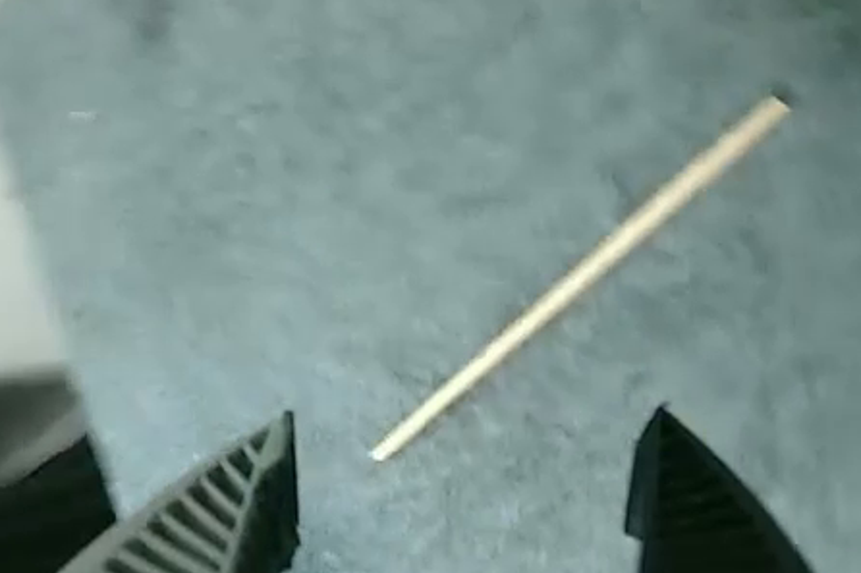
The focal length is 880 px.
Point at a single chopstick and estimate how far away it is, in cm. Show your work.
Location: (587, 274)
Edges: (371, 455), (784, 100)
Span in pixels = √((784 - 371)² + (455 - 100)²) = 545 px
Physical span ≈ 21.8 cm
Distance from the camera = focal length · physical span / span in pixels = 880 · 21.8 / 545 = 35.2 cm
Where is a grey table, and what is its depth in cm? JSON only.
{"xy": [414, 87], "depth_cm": 36.5}
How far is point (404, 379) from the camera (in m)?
0.381
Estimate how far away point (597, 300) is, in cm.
32.6
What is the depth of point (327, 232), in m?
0.397
